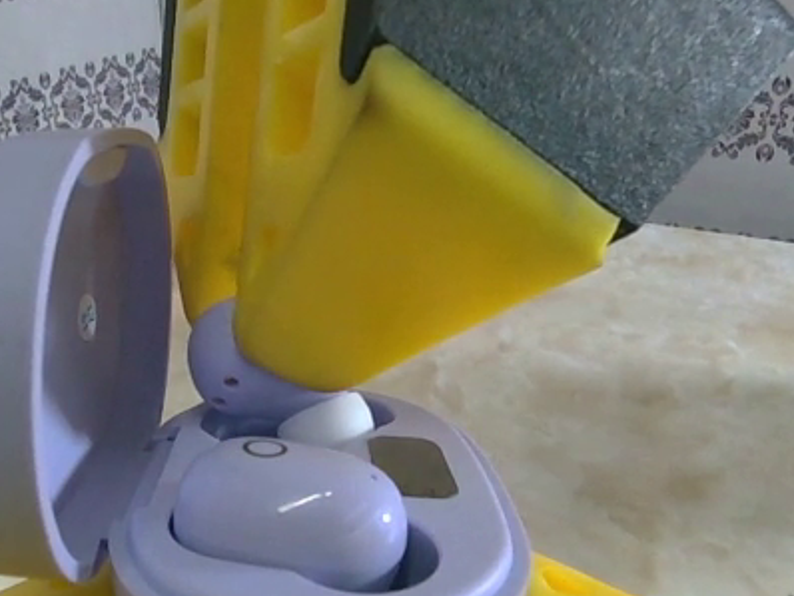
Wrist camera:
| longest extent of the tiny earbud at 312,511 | 2.0 cm. |
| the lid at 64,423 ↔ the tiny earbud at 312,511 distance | 3.5 cm. |
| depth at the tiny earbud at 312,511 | 6.5 cm. |
